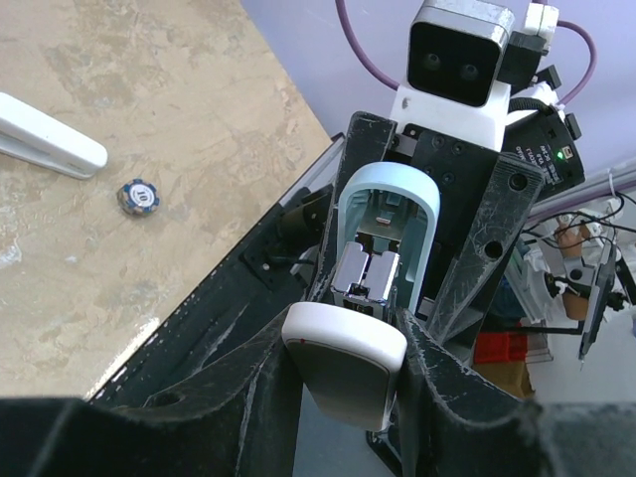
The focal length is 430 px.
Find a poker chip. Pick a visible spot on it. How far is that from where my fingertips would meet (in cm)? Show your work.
Where the fingertips would meet: at (350, 312), depth ≈ 14.8 cm
Poker chip: at (136, 194), depth ≈ 47.0 cm
Ahead = object depth - fingertip depth = 47.0 - 14.8 = 32.2 cm
Right of the fingertips ≈ -25.4 cm
Down from the fingertips ≈ -7.7 cm
Total distance = sqrt(ahead^2 + right^2 + down^2) = sqrt(32.2^2 + (-25.4)^2 + (-7.7)^2) = 41.7 cm
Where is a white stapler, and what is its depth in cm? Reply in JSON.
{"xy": [8, 126], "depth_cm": 36.1}
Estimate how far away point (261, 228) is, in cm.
62.1
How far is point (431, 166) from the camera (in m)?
0.208
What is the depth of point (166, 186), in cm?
52.2
